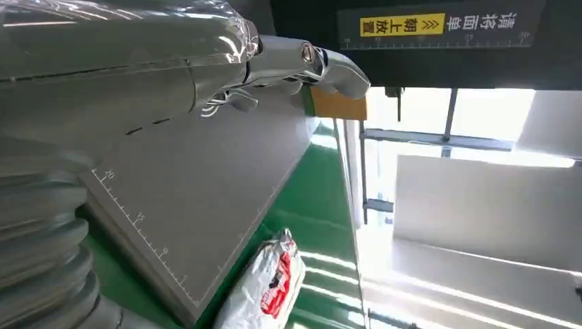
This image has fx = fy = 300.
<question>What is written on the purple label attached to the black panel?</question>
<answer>The label on the black panel is yellow rather than purple, and it bears Chinese characters and arrow marks.</answer>
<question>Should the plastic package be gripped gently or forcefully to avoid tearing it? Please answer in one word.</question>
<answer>Gently</answer>
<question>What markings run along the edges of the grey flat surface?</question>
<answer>White ruler-like graduations with numbers</answer>
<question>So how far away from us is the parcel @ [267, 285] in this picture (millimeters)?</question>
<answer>around 405mm</answer>
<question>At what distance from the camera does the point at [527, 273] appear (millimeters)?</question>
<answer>around 3360mm</answer>
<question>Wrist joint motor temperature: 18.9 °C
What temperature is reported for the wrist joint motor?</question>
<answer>18.9 °C</answer>
